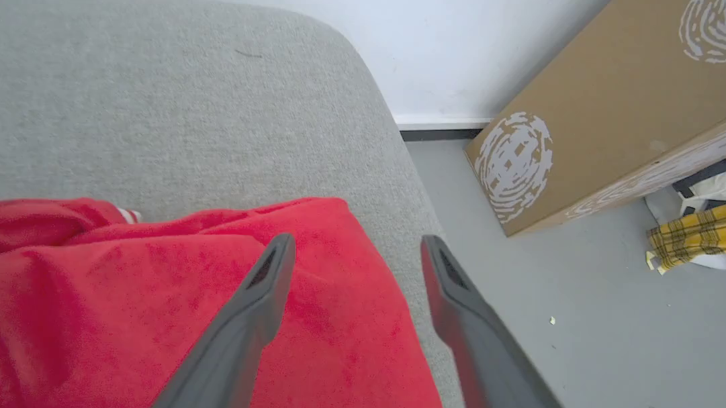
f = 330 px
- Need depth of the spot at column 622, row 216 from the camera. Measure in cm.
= 88.9
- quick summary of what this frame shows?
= A gripper's two dark fingers are over a red cloth on a grey fabric-like surface, with a cardboard box and a yellow plaid cloth on the floor to the right.
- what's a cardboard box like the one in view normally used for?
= Packing, shipping or storing things
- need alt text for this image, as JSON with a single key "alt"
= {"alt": "Wrist camera view of gripper fingers above red fabric on a grey surface, beside a brown box with white circular prints"}
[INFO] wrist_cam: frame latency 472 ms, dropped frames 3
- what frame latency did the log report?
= 472 ms
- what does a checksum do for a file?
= It lets you check whether the file's data has been changed or corrupted.
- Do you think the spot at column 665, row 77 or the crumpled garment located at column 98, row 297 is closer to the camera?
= crumpled garment located at column 98, row 297
